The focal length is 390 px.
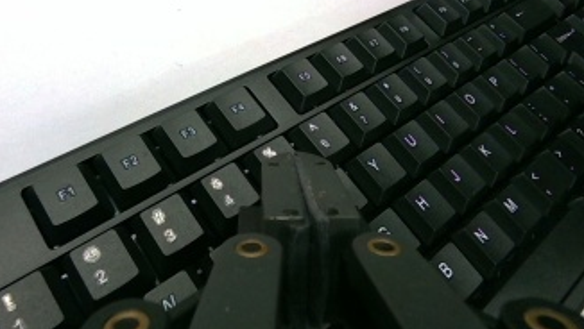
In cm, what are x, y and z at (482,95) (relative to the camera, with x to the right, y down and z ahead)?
(7.5, -2.8, 16.0)

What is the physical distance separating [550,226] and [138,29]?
176 millimetres

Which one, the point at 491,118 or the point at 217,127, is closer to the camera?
the point at 217,127

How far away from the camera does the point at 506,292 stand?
12.2 cm

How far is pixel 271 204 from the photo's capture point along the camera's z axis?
3.23 inches

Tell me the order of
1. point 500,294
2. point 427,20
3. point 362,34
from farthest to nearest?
1. point 427,20
2. point 362,34
3. point 500,294

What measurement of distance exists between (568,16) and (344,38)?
0.133 metres

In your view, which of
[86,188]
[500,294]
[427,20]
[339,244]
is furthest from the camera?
[427,20]

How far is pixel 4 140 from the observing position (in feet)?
0.406

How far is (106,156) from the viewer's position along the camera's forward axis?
0.348 feet

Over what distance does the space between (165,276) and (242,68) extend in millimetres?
97

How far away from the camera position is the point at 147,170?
107mm

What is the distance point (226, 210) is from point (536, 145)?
12.6 cm

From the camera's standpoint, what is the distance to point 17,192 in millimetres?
98

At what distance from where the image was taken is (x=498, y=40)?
181mm

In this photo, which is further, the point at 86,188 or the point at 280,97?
the point at 280,97

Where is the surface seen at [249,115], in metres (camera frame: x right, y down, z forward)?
(-0.014, -0.016, 0.125)

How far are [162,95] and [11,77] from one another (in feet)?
0.181

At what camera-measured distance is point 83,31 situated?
0.154 metres

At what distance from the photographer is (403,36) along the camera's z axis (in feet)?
0.537

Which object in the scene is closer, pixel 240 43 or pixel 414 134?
pixel 414 134

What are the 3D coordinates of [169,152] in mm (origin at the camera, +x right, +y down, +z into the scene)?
(-37, -4, 114)

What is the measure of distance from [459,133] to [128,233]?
118 millimetres
